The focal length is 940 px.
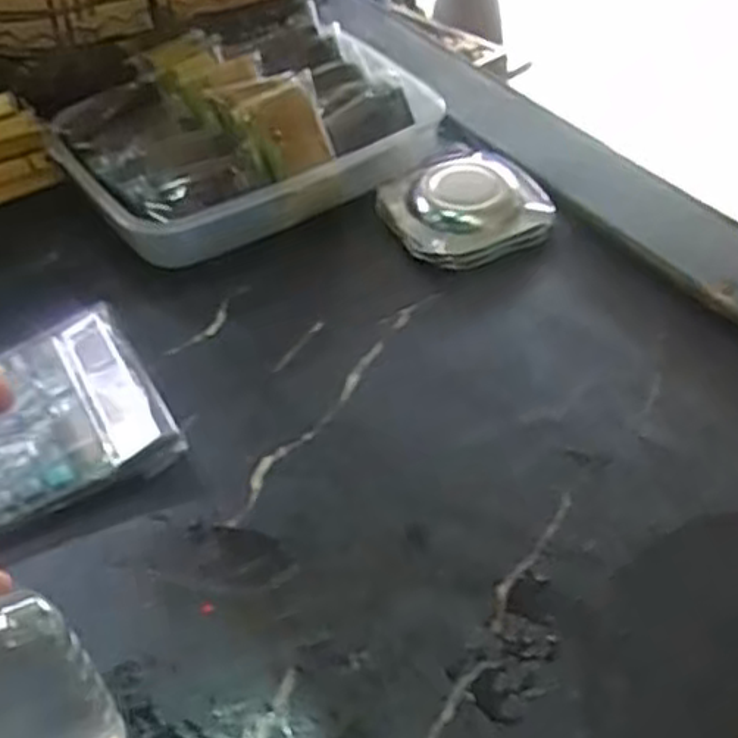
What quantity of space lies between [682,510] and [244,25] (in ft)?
1.708

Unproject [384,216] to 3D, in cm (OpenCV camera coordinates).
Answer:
(1.1, -11.2, 68.6)

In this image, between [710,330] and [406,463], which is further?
[710,330]

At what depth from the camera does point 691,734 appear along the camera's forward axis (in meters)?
0.428

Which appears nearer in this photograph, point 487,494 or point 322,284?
point 487,494

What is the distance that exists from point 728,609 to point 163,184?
0.451 m

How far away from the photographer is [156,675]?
452 millimetres

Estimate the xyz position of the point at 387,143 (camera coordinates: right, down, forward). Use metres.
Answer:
(0.013, -0.165, 0.683)

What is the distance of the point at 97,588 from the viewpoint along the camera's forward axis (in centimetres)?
48.2

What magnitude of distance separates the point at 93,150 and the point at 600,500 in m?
0.433

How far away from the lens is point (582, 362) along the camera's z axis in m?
0.584

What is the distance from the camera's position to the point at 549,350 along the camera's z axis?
0.591 metres

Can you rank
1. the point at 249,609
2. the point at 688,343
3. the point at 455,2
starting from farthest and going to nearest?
1. the point at 455,2
2. the point at 688,343
3. the point at 249,609

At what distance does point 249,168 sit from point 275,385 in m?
0.181

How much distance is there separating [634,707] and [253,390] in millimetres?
278

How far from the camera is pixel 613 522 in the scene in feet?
1.664

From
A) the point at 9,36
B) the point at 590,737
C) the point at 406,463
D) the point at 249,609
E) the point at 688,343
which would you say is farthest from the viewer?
the point at 9,36

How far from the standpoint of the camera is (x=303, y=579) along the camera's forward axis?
0.485 meters

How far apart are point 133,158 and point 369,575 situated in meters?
0.360

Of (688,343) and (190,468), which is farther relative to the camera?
(688,343)

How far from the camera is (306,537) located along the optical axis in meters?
0.501

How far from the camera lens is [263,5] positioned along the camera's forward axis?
0.772 m

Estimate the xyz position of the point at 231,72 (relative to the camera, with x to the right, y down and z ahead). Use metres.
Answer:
(-0.104, -0.224, 0.702)
